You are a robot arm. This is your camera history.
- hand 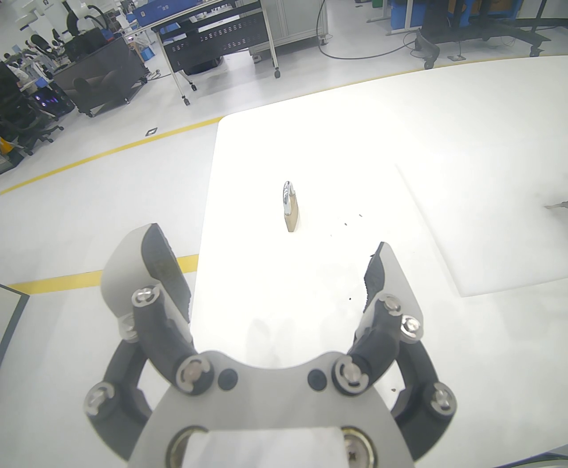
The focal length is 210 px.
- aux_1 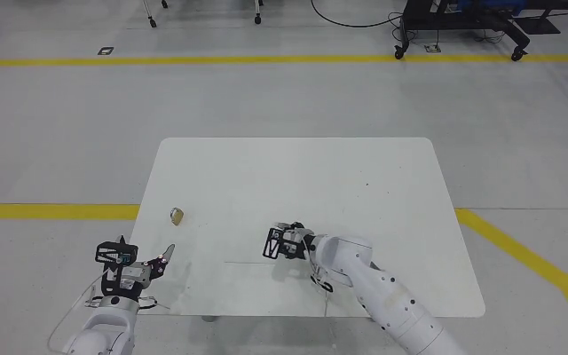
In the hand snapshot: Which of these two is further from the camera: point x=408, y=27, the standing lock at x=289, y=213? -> Point x=408, y=27
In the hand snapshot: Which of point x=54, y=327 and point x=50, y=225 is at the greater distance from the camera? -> Point x=50, y=225
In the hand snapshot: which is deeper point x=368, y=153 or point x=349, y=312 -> Point x=368, y=153
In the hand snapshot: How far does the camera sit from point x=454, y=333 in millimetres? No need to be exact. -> 191 mm
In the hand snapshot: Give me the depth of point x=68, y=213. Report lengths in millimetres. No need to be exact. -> 1724 mm
